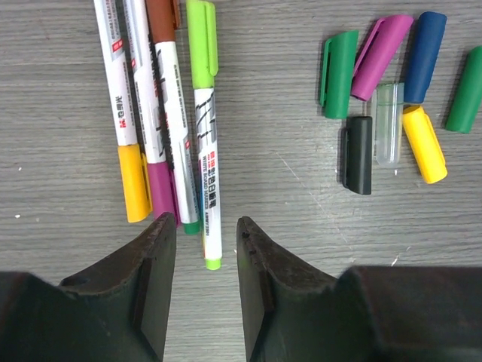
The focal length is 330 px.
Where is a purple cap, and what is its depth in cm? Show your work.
Position in the image: (390, 28)
Edges: (364, 46), (390, 61)
Span in the image = √((390 - 364)² + (61 - 46)²) = 30 px
Actual span ≈ 1.5 cm
Distance = focal length × actual span / span in the image = 330 × 1.5 / 30 = 16.5 cm
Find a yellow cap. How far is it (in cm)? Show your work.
Position in the image: (417, 124)
Edges: (410, 106), (438, 180)
Span in the image = √((438 - 410)² + (180 - 106)²) = 79 px
Actual span ≈ 4.3 cm
Distance = focal length × actual span / span in the image = 330 × 4.3 / 79 = 18.0 cm
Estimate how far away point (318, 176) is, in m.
0.182
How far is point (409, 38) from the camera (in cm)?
16.3
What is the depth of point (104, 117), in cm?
17.1
